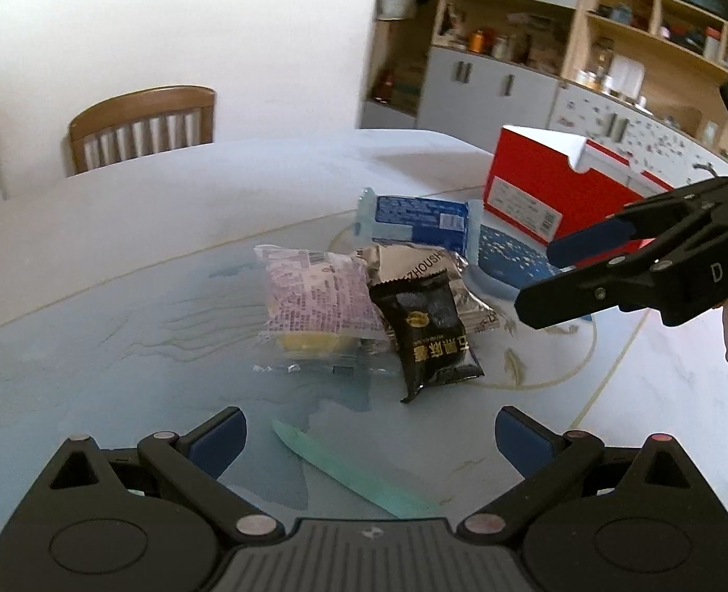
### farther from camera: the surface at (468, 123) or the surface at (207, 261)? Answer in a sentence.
Of the pair the surface at (468, 123) and the surface at (207, 261), the one farther out is the surface at (468, 123).

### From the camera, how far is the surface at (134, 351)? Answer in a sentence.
The depth of the surface at (134, 351) is 216 mm.

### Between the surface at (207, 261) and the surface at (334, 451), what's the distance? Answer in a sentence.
Between the surface at (207, 261) and the surface at (334, 451), the distance is 195 mm.

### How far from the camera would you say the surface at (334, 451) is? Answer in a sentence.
The estimated depth of the surface at (334, 451) from the camera is 186 mm.

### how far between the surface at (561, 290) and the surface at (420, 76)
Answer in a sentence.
Going straight from the surface at (561, 290) to the surface at (420, 76) covers 2894 mm.

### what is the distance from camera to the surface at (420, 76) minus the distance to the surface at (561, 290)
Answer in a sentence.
Subtracting the depth of the surface at (561, 290) from that of the surface at (420, 76) gives 2381 mm.

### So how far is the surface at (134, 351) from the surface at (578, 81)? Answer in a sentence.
From the surface at (134, 351) to the surface at (578, 81) it is 2425 mm.

